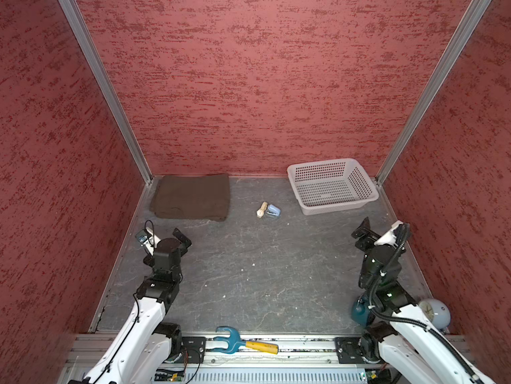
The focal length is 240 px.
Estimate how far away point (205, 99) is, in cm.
94.6
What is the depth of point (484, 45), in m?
0.721
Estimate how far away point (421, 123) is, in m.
0.985
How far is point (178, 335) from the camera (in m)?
0.674
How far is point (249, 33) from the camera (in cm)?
77.1
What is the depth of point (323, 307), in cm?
84.5
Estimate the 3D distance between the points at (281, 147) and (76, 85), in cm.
78.8
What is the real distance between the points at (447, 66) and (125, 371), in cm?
125.2
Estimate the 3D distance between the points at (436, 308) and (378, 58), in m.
0.837
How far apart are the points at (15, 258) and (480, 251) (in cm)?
124.7
